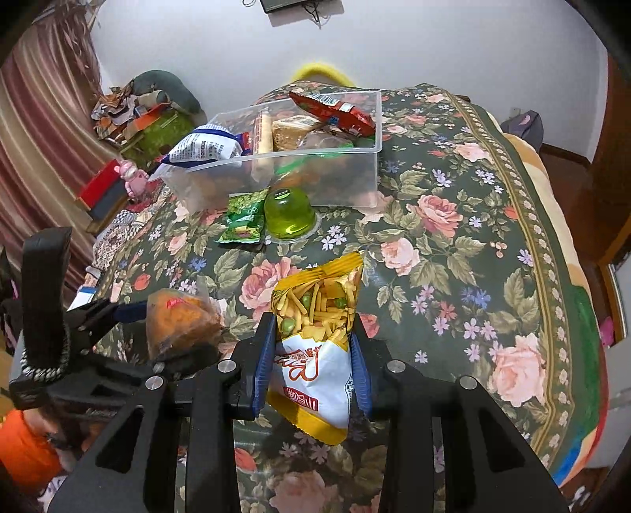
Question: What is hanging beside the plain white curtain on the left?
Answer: The curtain is striped, not plain white.

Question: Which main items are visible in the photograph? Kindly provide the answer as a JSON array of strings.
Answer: ["black gripper", "yellow-and-white snack bag", "clear plastic container", "red packet", "green packet", "floral cloth", "striped curtain"]

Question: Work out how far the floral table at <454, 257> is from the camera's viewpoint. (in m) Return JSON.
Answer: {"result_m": 0.179}

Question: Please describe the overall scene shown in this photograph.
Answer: A black gripper holds a packaged snack above a surface covered with a dark green floral cloth. A clear plastic container filled with assorted packets stands on the cloth, with more items around it. A pale wall, a striped curtain and a pile of belongings are visible in the background.

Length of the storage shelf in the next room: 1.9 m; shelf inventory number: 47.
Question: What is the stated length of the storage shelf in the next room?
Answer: The stated length of the storage shelf is 1.9 m.

